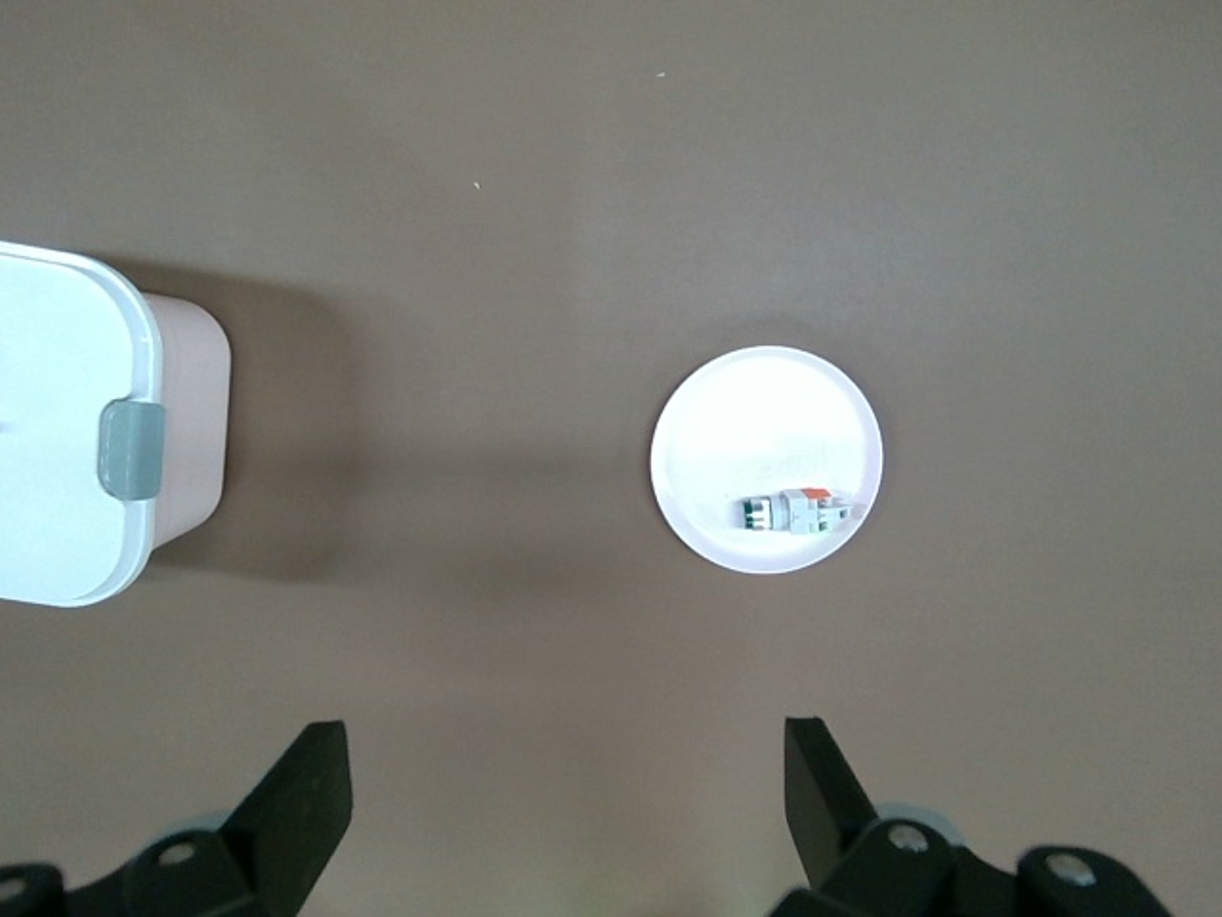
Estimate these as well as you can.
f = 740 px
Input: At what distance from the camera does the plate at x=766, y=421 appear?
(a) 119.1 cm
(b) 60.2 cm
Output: b
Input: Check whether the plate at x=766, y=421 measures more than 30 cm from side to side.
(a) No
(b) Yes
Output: a
